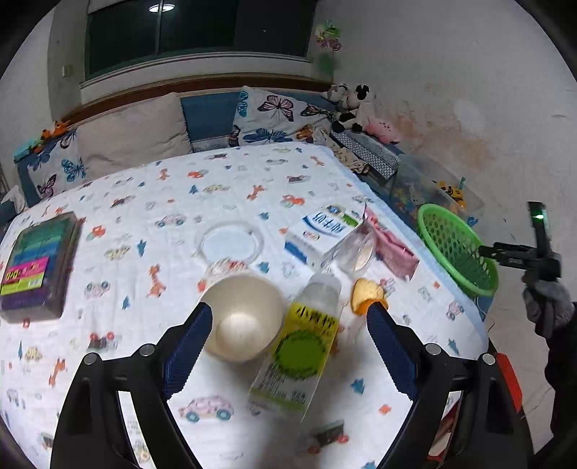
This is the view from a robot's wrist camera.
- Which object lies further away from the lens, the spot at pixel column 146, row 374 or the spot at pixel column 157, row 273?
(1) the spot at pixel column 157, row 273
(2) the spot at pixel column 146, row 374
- 1
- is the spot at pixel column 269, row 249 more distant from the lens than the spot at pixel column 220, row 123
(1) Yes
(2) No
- 2
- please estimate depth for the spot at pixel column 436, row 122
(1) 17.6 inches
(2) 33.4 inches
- 2
